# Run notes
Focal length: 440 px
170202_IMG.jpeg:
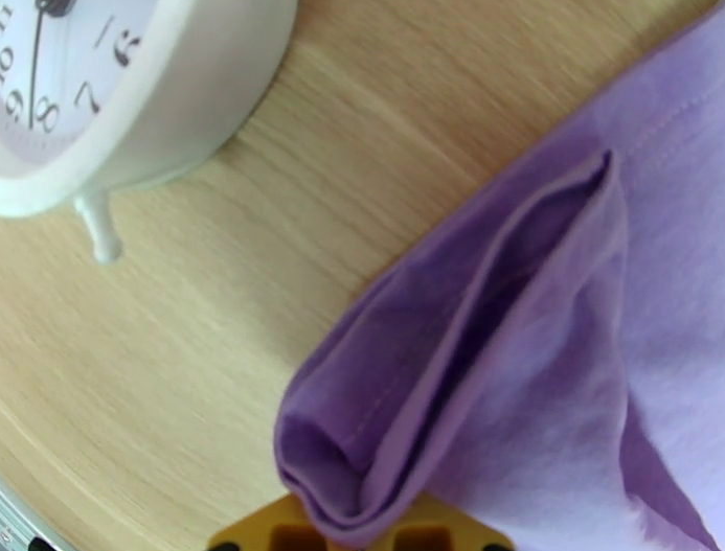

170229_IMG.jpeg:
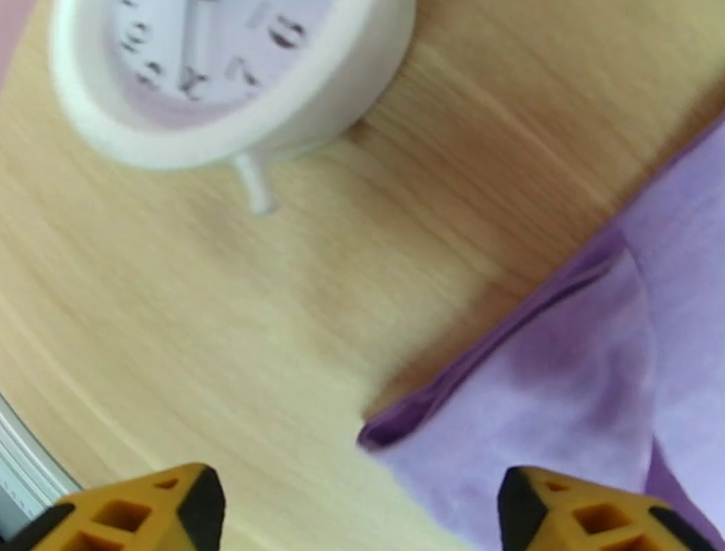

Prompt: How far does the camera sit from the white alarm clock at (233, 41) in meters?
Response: 0.081 m

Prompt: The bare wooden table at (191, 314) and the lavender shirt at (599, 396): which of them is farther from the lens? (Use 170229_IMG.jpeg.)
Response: the bare wooden table

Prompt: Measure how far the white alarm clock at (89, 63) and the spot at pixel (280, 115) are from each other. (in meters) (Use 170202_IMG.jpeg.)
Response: 0.043 m

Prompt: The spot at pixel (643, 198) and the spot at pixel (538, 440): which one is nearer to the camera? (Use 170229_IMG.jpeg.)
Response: the spot at pixel (643, 198)

